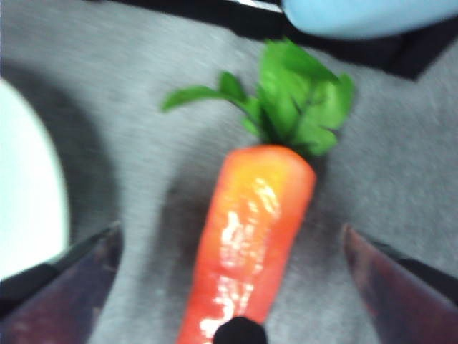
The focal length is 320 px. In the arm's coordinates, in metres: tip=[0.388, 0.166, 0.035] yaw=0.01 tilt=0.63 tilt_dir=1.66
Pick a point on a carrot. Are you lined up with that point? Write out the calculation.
Carrot: at (250, 229)
Going straight down, the gripper lands at: (234, 233)
Error right in the picture ≈ 0.006 m
Error up in the picture ≈ 0.000 m
Picture right, in the arm's axes = (cos(yaw), sin(yaw)) = (cos(0.01), sin(0.01)) = (1.000, 0.010)
Picture up, in the arm's axes = (-sin(yaw), cos(yaw)) = (-0.010, 1.000)
Move = error right × picture right + error up × picture up = 0.006 × (1.000, 0.010) + 0.000 × (-0.010, 1.000) = (0.006, 0.000) m
Goal = tip + move = (0.388, 0.166) + (0.006, 0.000) = (0.394, 0.166) m
Length of the move = √(0.006² + 0.000²) = 0.006 m
Lined up (within 0.02 m)? 0.006 < 0.02, so yes
